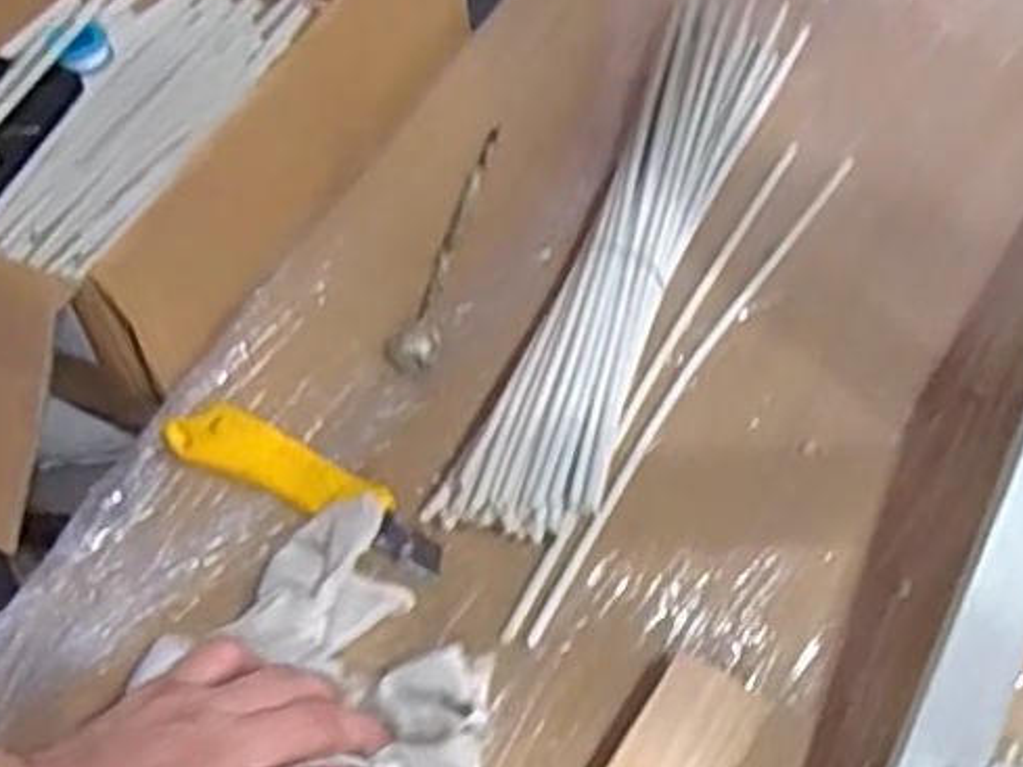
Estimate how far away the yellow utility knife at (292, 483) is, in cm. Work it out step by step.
Edges: (164, 422), (442, 555)
Real span across the line of sight ≈ 16.3 cm
Span in pixels = √((442 − 164)² + (555 − 422)²) = 308 px
Focal length ≈ 1170 px
Depth = focal length × real span / span in pixels = 1170 × 16.3 / 308 = 61.9 cm
